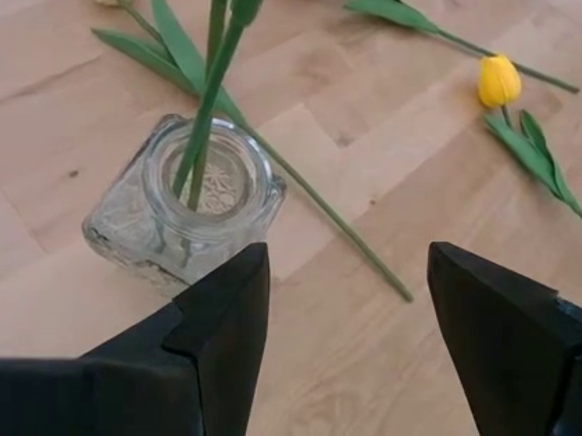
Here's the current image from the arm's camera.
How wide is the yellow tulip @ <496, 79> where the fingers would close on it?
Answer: 3.4 centimeters
